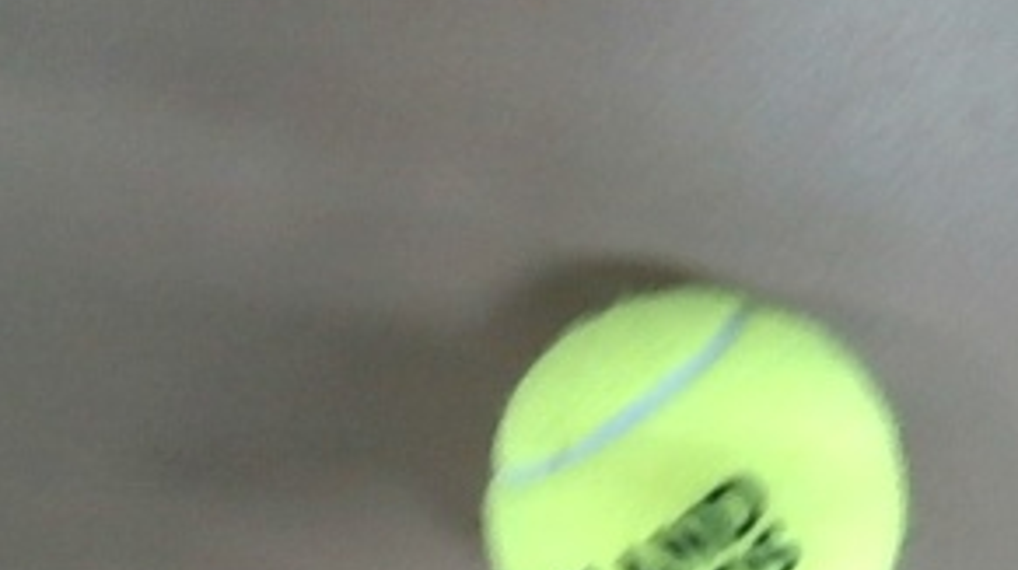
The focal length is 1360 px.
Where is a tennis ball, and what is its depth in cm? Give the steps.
Location: (701, 466)
Edge pixels: (488, 501), (904, 501)
Apparent size = 904 - 488 = 416 px
True size ~ 6.4 cm
Distance = focal length * true size / apparent size = 1360 * 6.4 / 416 = 20.9 cm
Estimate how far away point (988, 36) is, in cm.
24.4
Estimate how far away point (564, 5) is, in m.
0.240
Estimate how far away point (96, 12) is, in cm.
23.7
